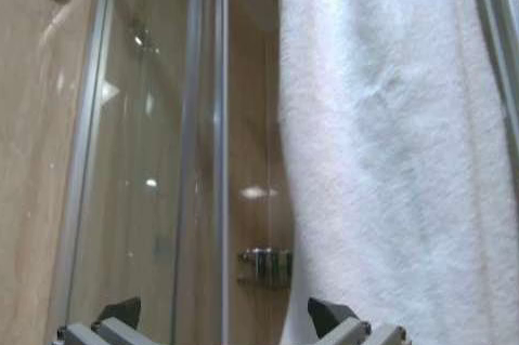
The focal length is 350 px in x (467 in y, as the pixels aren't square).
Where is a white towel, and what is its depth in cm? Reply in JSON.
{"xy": [388, 166], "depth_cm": 42.3}
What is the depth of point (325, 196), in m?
0.44
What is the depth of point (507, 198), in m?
0.40
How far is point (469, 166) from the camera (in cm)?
38.2
